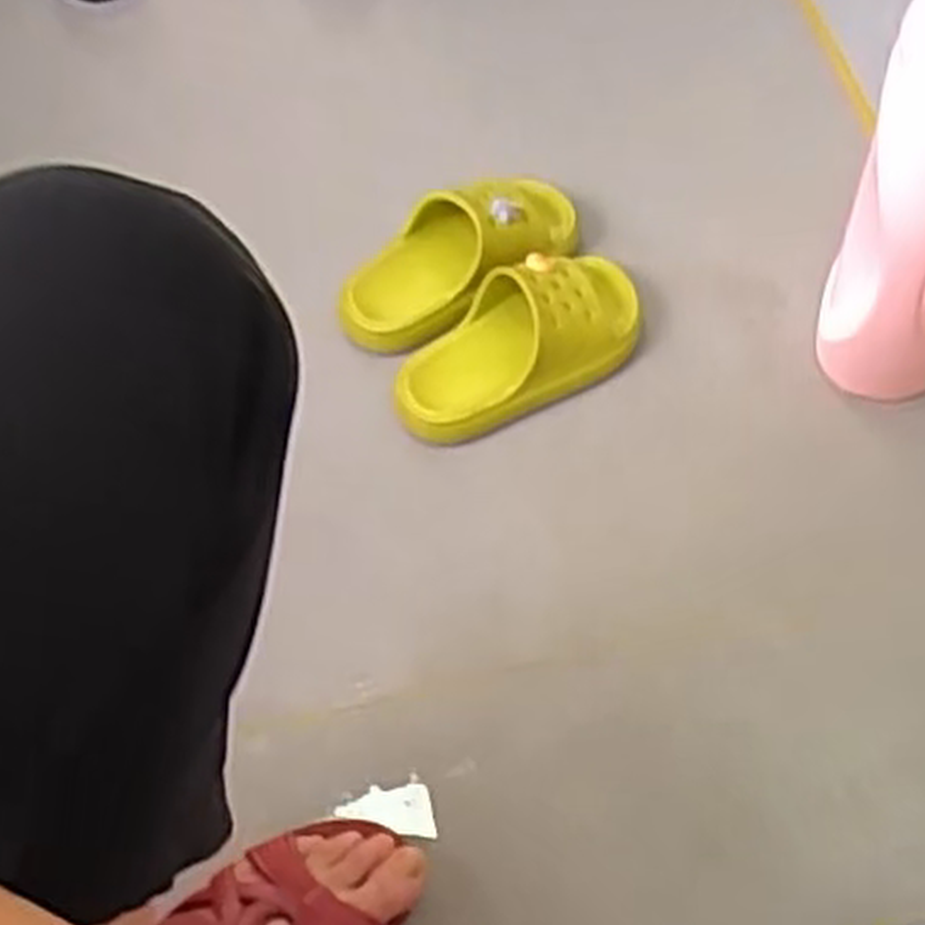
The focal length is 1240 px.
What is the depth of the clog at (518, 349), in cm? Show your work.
Opposite edges: (393, 398), (636, 287)
True span ≈ 17.4 cm
Span in pixels = √((636 − 393)² + (398 − 287)²) = 267 px
Depth = focal length × true span / span in pixels = 1240 × 17.4 / 267 = 80.8 cm
